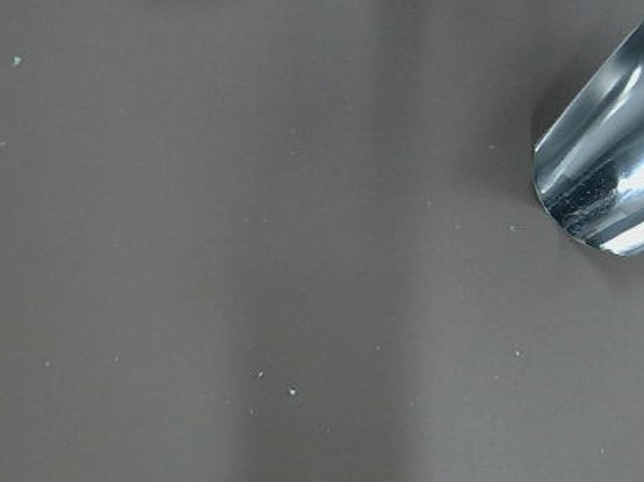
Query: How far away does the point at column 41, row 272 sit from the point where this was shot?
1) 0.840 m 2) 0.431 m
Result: 2
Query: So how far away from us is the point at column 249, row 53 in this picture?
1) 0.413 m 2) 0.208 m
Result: 1
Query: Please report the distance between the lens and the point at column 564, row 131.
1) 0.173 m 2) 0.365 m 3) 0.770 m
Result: 2
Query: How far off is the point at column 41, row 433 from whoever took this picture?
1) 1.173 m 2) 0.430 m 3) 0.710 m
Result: 2
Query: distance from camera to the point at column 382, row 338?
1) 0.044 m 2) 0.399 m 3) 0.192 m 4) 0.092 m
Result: 2
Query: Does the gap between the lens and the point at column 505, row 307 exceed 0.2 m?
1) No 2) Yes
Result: 2
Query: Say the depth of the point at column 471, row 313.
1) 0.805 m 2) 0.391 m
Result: 2
